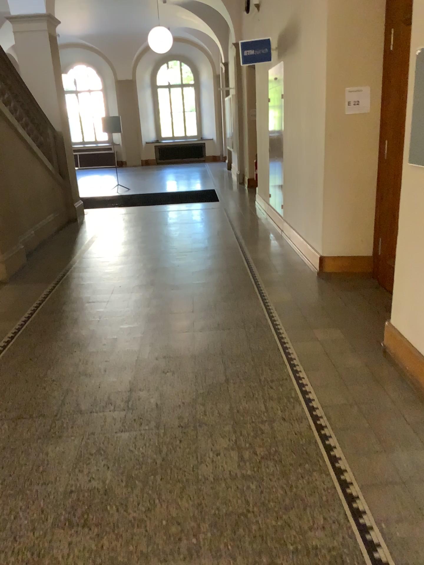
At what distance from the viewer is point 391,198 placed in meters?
4.03

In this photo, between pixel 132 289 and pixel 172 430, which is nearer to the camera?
pixel 172 430

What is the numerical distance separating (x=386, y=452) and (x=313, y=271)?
274cm

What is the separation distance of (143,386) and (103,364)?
442 millimetres

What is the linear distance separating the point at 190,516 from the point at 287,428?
0.73 metres

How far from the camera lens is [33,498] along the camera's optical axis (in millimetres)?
2080

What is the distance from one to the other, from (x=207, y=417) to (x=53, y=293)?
105 inches

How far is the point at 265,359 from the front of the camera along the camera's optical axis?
125 inches

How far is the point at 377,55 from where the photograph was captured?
13.3ft

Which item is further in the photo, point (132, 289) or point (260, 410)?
point (132, 289)

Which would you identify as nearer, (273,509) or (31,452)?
(273,509)

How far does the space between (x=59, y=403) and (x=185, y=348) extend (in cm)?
97

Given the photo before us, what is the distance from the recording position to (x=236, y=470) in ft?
7.14

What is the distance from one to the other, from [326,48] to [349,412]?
10.3 feet

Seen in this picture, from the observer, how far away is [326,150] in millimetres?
4371

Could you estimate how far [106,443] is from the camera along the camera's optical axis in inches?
95.0

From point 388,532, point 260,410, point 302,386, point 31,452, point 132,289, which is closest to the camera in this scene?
point 388,532

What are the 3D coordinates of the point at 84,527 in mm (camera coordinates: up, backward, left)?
(-1024, -1915, 518)

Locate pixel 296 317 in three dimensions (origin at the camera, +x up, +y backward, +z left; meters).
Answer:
(-0.34, -3.81, -0.69)

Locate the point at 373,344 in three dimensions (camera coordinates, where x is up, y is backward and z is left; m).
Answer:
(-0.48, -3.29, -1.13)

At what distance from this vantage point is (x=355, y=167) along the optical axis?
4.37 metres

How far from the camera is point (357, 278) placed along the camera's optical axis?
457 cm

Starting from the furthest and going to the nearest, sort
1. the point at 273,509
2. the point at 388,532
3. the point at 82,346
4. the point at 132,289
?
1. the point at 132,289
2. the point at 82,346
3. the point at 273,509
4. the point at 388,532
